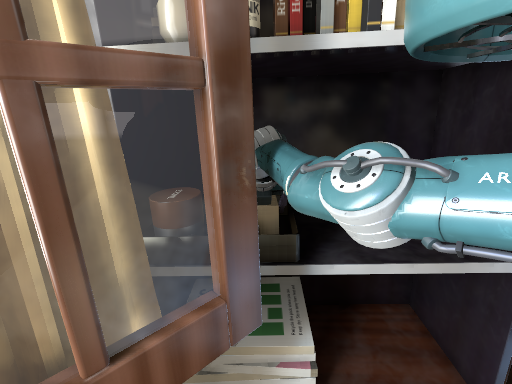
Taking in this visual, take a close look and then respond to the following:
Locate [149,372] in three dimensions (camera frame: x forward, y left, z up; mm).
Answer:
(279, 109, -185)

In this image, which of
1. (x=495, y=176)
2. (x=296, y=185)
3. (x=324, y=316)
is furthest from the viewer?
(x=324, y=316)

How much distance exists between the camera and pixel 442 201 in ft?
0.623

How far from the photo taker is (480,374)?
0.600 m

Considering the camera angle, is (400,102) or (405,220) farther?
(400,102)

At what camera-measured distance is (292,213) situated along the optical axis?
2.003 ft

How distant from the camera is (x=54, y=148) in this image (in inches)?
7.69

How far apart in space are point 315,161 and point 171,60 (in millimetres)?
171

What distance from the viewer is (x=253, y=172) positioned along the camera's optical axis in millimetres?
325

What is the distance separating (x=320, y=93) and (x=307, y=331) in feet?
1.920

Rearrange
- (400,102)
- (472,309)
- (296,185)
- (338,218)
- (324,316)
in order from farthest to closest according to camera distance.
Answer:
(324,316), (400,102), (472,309), (296,185), (338,218)

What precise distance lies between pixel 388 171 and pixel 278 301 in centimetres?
55.2

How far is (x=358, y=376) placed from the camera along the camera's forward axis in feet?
2.197

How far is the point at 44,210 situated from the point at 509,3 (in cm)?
29.7

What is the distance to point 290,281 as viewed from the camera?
2.493ft

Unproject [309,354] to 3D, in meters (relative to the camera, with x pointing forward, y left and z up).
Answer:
(0.562, -0.110, -0.335)

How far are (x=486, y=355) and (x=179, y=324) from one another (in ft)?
2.207

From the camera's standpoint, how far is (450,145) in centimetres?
67.8

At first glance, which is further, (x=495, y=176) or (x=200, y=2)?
(x=200, y=2)

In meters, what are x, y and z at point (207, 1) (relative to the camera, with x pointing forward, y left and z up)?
(0.247, 0.044, 0.173)

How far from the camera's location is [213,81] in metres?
0.266

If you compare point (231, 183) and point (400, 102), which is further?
point (400, 102)

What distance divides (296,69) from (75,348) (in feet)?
1.922
